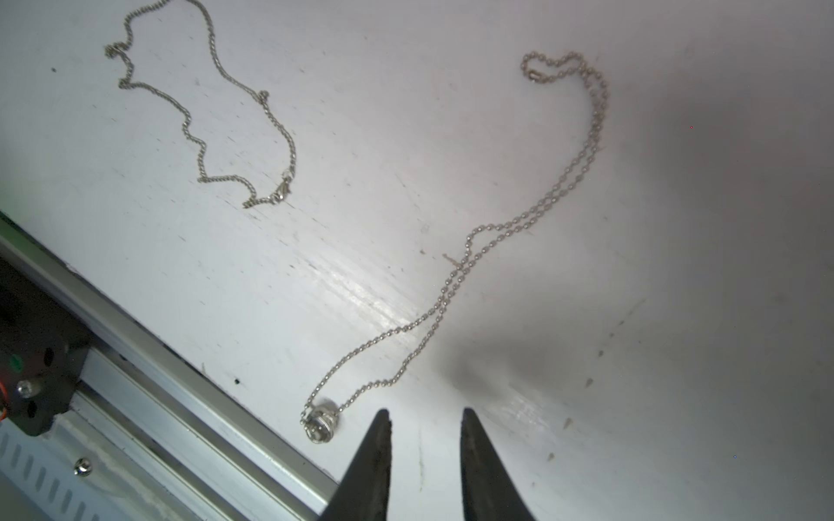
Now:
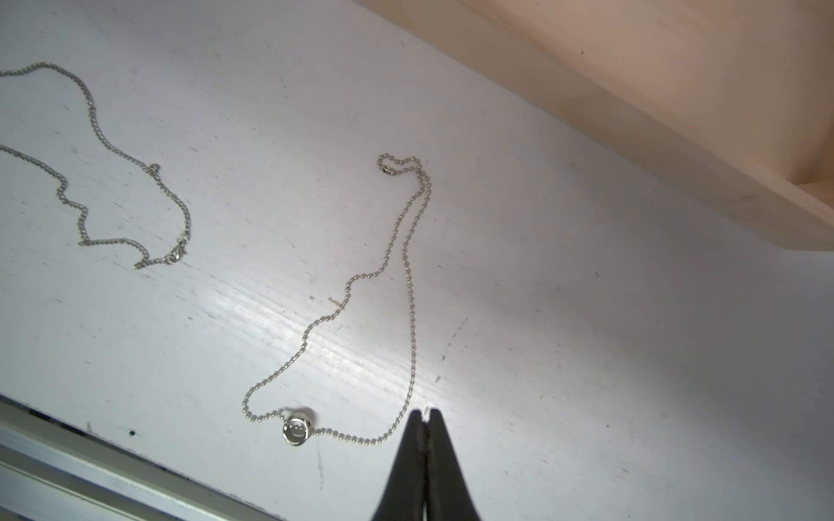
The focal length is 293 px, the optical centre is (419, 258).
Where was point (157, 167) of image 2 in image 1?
[265, 94]
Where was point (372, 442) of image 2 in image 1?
hidden
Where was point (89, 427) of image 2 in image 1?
[203, 368]
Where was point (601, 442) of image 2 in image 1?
out of view
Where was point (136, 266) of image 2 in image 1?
[244, 205]
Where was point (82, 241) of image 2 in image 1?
[201, 178]
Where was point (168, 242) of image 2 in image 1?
[273, 179]
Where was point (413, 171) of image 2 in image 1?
[575, 73]
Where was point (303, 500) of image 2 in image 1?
[399, 497]
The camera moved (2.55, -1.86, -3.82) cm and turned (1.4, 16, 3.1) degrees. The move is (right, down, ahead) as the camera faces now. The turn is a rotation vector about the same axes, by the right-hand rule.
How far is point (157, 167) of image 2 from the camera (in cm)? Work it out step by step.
Same point in image 1: (265, 94)
Lens distortion: small, but non-square pixels can throw off triangulation
Depth by eye ~ 14.7 cm
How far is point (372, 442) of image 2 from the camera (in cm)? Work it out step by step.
Same point in image 1: hidden, so can't triangulate
Depth by eye ~ 16.9 cm
